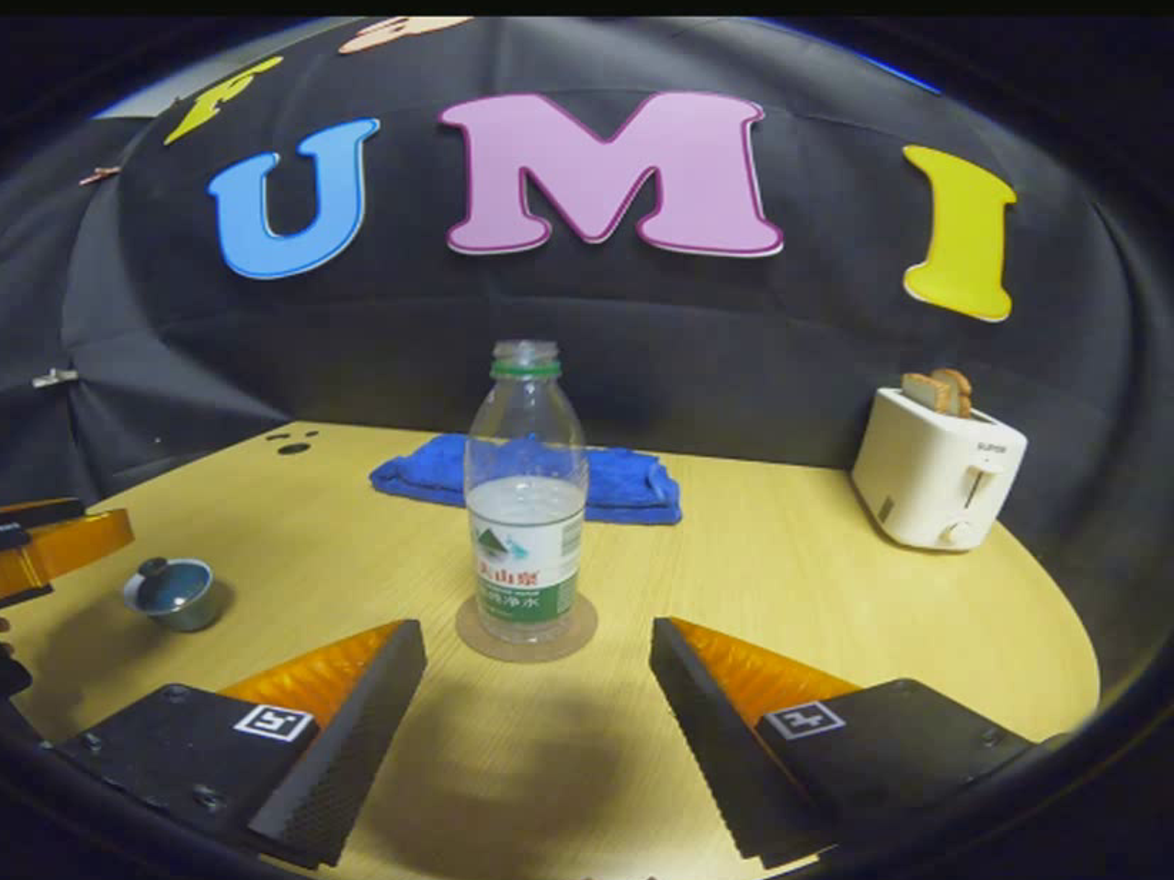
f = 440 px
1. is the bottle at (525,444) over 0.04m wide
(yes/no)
yes
